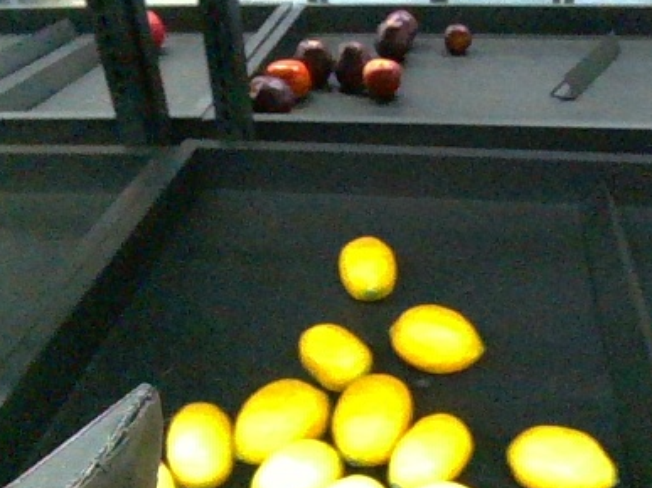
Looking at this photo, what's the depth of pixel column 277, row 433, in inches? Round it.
About 21 in.
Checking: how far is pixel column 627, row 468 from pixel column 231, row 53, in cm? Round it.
About 73 cm.
